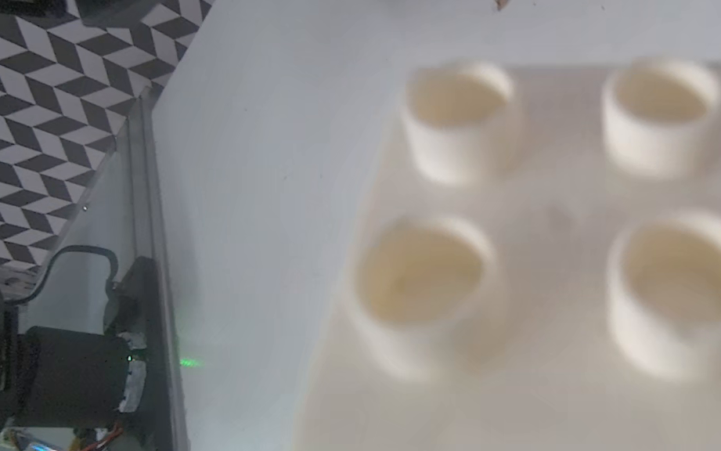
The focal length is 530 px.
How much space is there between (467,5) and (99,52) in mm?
449

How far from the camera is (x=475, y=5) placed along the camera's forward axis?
262mm

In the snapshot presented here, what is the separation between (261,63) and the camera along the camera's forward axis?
0.426m

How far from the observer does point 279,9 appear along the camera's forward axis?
427 mm

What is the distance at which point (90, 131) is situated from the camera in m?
0.673

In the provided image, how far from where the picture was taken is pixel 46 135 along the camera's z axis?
67.4cm

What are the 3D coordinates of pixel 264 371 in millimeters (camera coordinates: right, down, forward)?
(-48, 76, 313)

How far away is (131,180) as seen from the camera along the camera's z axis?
56.7 cm

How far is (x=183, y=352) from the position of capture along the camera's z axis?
391 millimetres

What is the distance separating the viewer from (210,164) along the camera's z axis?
0.441 m

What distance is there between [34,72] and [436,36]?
477 millimetres

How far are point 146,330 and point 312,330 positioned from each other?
0.191 m

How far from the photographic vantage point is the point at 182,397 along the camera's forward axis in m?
0.376

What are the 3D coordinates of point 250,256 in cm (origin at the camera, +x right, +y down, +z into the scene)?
(-6.1, 2.0, 36.1)

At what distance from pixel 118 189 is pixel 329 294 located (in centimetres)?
36.8

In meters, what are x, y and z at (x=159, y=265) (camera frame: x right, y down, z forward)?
(-0.138, 0.032, 0.459)
